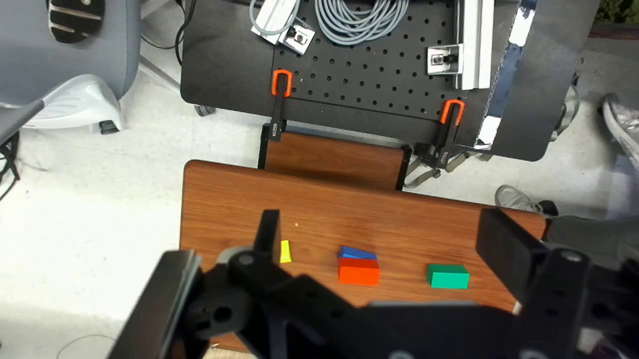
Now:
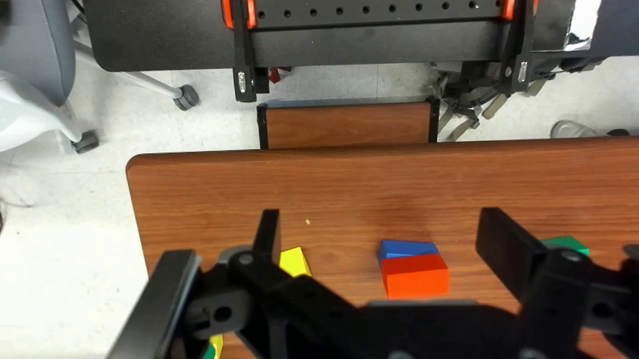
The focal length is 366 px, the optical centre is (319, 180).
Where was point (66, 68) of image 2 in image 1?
[130, 74]
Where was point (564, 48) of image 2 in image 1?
[474, 146]
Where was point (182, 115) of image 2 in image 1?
[198, 119]
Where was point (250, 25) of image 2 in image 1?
[286, 94]
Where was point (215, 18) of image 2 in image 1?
[264, 84]
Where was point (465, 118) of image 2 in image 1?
[430, 168]
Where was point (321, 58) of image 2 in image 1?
[325, 122]
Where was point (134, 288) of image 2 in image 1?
[121, 260]
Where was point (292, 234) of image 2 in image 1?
[284, 231]
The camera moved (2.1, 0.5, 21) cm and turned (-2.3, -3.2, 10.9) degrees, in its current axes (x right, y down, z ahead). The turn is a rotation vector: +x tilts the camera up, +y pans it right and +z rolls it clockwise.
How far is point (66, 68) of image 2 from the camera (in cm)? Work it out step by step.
Match in image 1: (130, 74)
Lens distortion: small
Without the rotation = (130, 74) rotated by (2.3, 3.2, -10.9) degrees = (136, 96)
Shift in x = 136 - 66 = 70 px
Pixels from centre = 136 - 319 = -183 px
Depth = (focal length × move right - pixels from centre × move ahead) / shift = (366 × 2.1 - (-183) × 21) / 70 = (768.6 - (-3843)) / 70 = 4611.6 / 70 = 65.9 cm
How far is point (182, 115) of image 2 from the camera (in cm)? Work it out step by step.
Match in image 1: (198, 119)
Lens distortion: small
Without the rotation = (198, 119) rotated by (2.3, 3.2, -10.9) degrees = (209, 127)
Shift in x = 209 - 182 = 27 px
Pixels from centre = 209 - 319 = -110 px
Depth = (focal length × move right - pixels from centre × move ahead) / shift = (366 × 2.1 - (-110) × 21) / 27 = (768.6 - (-2310)) / 27 = 3078.6 / 27 = 114.0 cm
